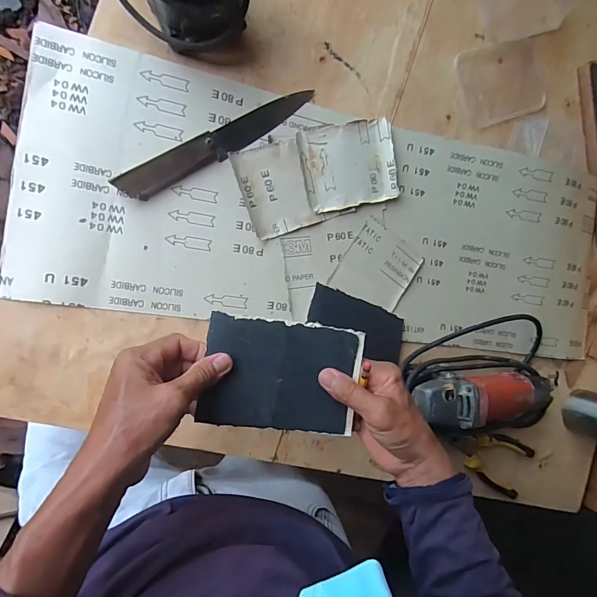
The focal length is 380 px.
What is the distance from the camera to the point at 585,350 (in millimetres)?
704

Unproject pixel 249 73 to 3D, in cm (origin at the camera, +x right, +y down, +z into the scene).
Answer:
(-6.3, -29.0, 49.3)

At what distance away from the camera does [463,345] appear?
24.60 inches

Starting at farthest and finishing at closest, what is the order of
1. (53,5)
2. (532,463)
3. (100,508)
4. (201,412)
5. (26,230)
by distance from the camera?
(53,5) > (532,463) > (26,230) > (201,412) > (100,508)

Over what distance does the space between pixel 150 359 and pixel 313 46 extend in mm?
467

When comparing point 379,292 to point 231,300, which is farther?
point 379,292

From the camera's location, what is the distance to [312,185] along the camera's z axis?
518 millimetres

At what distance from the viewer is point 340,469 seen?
555mm

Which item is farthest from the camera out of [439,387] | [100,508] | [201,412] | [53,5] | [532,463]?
[53,5]

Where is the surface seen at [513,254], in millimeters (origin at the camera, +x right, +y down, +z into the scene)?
(345, -70, 614)

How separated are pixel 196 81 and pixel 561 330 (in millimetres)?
685

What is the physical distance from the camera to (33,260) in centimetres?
41.7

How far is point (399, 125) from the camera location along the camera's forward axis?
56.5cm

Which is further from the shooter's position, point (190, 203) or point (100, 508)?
point (190, 203)

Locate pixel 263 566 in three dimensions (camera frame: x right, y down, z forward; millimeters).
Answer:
(-29, 226, 323)

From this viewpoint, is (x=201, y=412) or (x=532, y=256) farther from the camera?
(x=532, y=256)

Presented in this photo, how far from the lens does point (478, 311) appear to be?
0.62 m

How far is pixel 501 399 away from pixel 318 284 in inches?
12.06

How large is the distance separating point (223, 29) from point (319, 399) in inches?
17.21

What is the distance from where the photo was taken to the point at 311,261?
20.75 inches

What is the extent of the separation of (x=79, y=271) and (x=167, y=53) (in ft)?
0.92

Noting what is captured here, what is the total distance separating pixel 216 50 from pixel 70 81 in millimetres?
174

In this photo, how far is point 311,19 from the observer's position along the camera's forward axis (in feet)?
1.70
